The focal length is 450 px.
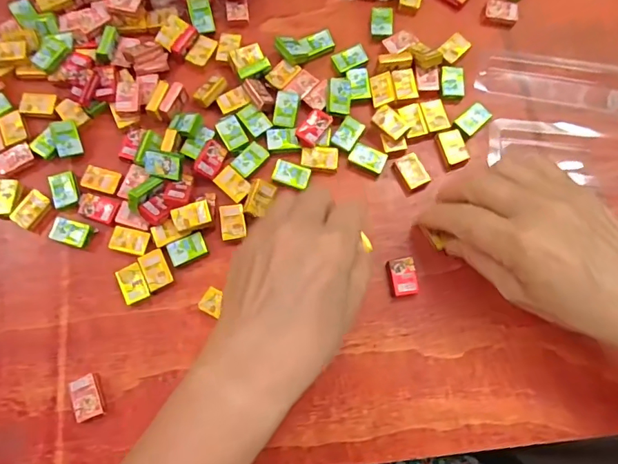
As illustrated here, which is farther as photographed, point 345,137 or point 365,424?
point 345,137

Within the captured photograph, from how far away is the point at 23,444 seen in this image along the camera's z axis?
11.21 inches

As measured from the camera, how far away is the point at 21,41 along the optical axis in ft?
1.13

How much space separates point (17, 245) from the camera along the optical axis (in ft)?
1.04

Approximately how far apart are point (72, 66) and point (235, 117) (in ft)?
0.42

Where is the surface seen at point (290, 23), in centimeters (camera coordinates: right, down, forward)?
(-1.5, -16.7, 36.3)

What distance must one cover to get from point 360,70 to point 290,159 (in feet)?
0.30

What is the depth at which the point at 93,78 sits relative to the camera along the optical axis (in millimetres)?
326

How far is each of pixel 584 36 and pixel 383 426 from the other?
1.111 ft

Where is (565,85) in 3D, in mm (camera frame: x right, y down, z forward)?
(195, -111, 344)

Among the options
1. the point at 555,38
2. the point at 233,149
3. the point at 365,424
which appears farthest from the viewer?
the point at 555,38

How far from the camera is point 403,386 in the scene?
0.960 feet

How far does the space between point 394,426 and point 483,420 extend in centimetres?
5.6

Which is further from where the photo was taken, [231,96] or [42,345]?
[231,96]

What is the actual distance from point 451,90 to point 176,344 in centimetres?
26.8

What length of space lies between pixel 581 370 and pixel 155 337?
11.05 inches

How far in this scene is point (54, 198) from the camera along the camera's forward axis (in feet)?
1.05

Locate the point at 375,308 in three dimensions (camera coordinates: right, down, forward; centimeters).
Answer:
(4.5, 5.2, 30.6)

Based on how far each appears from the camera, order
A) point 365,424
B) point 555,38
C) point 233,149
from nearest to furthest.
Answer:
1. point 365,424
2. point 233,149
3. point 555,38

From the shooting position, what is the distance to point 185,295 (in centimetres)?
30.8

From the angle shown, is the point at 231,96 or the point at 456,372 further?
the point at 231,96

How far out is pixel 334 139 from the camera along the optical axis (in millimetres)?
330

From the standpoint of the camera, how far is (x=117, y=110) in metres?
0.33
